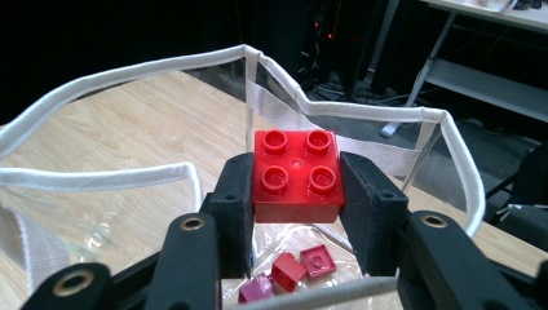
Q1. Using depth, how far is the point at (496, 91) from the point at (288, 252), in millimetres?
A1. 1769 millimetres or so.

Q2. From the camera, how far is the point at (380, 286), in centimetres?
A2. Roughly 8.0 centimetres.

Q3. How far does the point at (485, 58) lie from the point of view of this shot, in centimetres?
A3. That's 156.9 centimetres.

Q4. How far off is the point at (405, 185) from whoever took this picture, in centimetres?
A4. Close to 23.5 centimetres.

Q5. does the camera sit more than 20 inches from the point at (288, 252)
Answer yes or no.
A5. No.

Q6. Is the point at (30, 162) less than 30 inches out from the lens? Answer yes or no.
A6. Yes.

